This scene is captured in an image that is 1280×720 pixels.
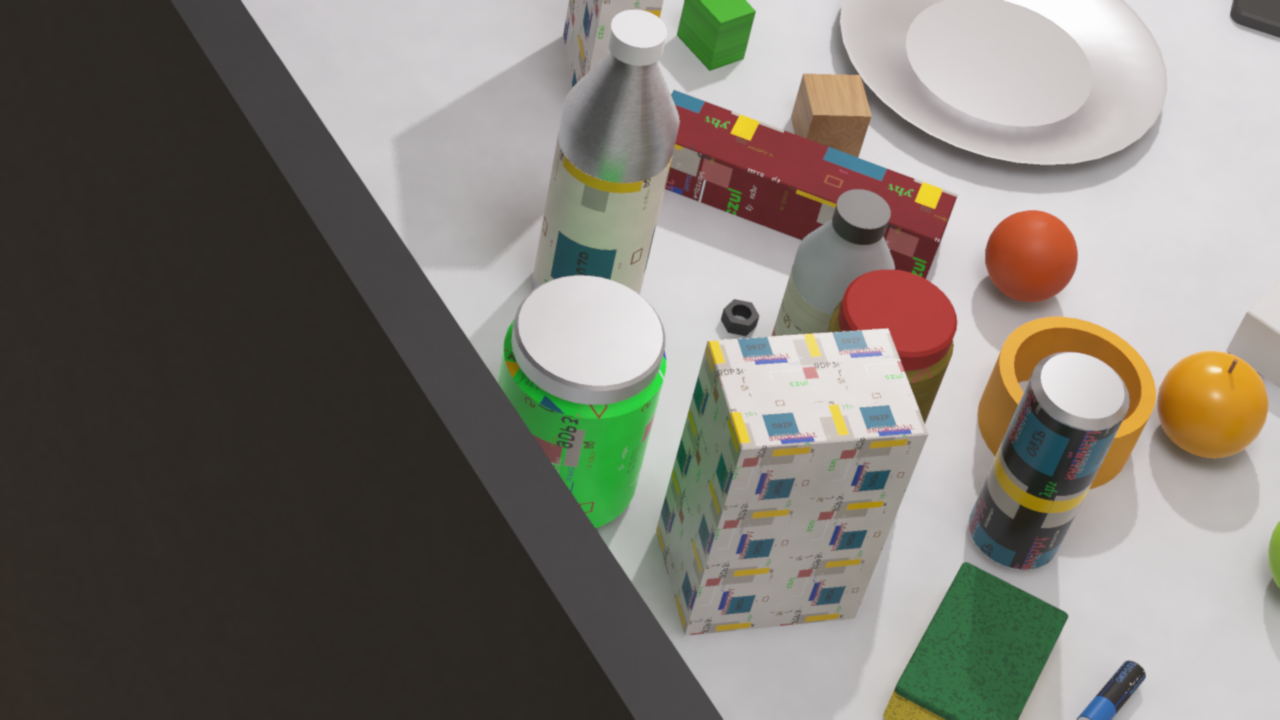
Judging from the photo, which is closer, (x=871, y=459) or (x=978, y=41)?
(x=871, y=459)

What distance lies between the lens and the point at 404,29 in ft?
4.91

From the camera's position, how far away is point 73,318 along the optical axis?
0.93 metres

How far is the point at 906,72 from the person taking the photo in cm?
153.8

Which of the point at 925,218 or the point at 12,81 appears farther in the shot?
the point at 925,218

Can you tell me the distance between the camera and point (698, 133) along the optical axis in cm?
141.6

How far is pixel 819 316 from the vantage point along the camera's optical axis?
1.28 m

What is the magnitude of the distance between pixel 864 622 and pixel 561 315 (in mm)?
239

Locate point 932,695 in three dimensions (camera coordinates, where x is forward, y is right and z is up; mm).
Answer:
(1179, 151, -173)

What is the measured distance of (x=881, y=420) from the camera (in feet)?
3.69

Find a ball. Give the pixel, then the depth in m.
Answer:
(1031, 256), 1.381 m

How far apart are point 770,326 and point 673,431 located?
10.7 centimetres

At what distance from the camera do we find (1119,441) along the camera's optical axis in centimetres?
130.0

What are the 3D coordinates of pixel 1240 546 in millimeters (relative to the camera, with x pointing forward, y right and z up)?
(1320, 347, -108)

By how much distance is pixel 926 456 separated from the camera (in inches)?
52.27

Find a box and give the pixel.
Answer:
(787, 479)

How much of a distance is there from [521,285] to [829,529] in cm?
29.0

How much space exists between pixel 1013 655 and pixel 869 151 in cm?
41.2
